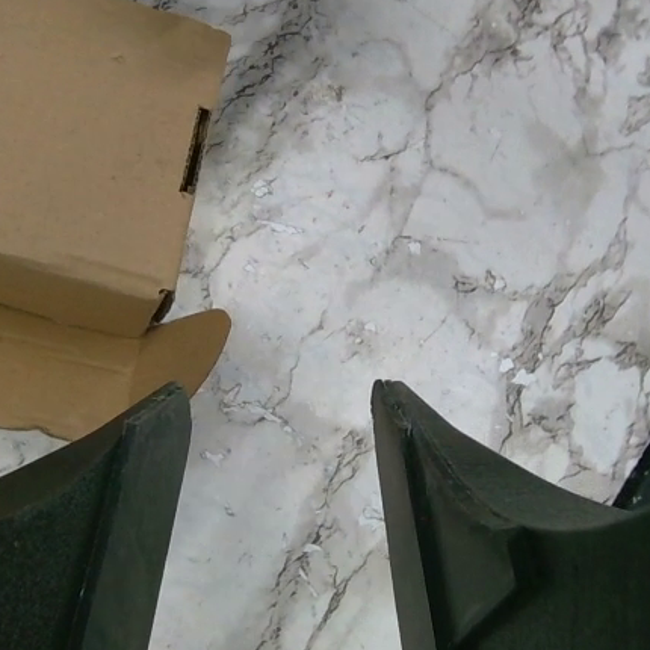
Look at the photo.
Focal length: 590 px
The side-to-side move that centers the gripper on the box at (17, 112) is 7cm left.
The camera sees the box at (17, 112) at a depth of 16cm.
